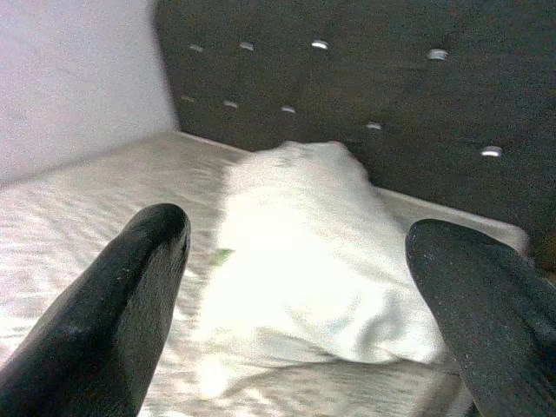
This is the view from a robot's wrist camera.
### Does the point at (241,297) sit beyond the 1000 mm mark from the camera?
no

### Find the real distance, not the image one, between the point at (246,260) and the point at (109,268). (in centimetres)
about 45.0 cm

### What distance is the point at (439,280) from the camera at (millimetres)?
about 91 mm

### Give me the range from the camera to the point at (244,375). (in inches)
about 18.5 in

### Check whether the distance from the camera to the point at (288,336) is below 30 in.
yes

